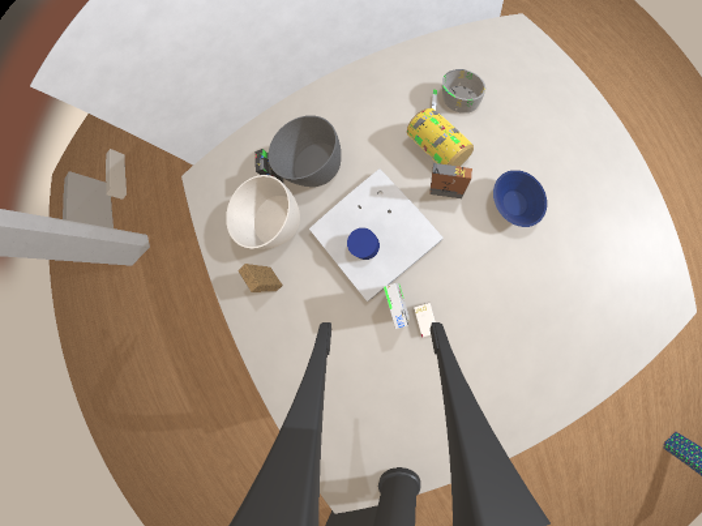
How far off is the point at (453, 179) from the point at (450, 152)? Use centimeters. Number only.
6.2
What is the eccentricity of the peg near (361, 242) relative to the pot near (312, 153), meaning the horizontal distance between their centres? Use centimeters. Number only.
20.7
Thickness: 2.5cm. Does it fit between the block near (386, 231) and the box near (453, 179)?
Yep
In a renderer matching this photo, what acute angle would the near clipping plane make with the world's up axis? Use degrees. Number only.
76
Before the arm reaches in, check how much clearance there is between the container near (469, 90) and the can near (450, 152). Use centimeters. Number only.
4.9
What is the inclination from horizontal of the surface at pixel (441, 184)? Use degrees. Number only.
90
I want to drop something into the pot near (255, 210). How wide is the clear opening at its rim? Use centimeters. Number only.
13.2
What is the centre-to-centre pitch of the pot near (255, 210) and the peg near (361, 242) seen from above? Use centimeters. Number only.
19.9
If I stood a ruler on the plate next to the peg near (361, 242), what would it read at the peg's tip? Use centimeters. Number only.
3.6
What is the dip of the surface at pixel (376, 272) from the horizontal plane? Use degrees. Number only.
0
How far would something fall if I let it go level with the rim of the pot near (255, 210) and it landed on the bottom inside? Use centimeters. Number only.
7.7
